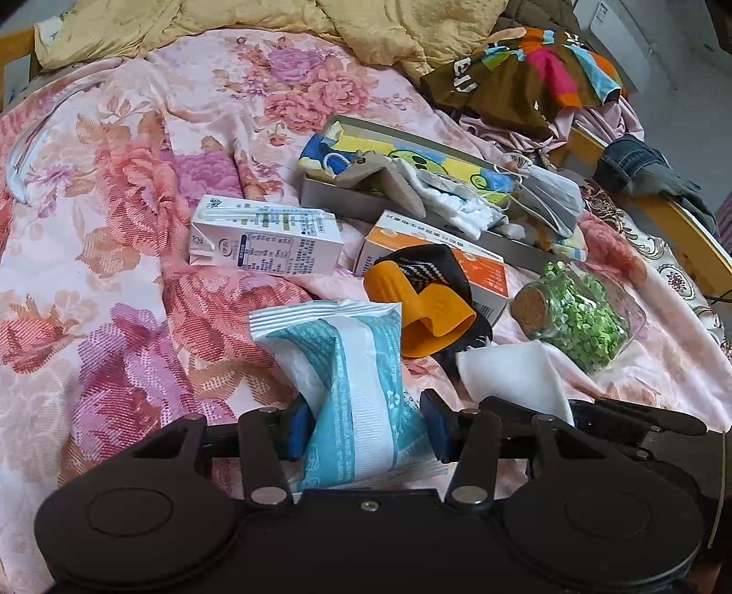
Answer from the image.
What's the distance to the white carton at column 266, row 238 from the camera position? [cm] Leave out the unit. 22.9
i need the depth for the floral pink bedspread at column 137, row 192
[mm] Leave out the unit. 200
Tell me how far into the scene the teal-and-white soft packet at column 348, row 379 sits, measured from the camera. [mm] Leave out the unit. 122
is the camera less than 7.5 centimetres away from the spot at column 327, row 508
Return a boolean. true
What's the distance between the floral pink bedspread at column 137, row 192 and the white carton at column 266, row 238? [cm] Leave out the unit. 11.1
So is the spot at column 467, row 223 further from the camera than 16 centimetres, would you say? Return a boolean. true
